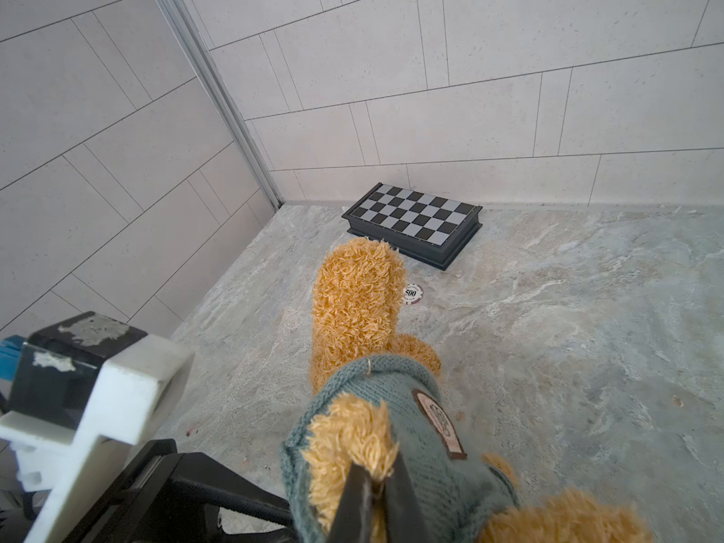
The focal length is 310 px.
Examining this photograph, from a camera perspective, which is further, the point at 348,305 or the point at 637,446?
the point at 637,446

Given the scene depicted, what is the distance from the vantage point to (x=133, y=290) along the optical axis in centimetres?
62.4

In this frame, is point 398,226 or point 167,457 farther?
point 398,226

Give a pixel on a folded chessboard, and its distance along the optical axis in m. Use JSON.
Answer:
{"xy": [413, 220], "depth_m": 0.568}

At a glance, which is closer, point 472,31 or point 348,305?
point 348,305

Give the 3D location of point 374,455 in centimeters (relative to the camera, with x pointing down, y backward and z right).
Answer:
(4.5, -7.8, 0.3)

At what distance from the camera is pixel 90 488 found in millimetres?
119

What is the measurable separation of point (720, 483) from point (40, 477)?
0.470 meters

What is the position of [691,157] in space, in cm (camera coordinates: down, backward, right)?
(-15.3, -44.3, 47.8)

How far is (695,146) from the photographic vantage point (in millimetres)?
434

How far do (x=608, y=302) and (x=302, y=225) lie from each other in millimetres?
604

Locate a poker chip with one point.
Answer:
(412, 293)

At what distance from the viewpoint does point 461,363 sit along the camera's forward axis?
399 mm

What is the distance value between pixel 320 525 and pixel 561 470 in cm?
31.4

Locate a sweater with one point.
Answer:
(422, 453)

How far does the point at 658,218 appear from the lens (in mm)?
460

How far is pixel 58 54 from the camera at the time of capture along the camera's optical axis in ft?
1.716

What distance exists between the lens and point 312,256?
2.147 ft

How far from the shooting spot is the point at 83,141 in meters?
0.551

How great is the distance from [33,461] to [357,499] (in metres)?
0.121
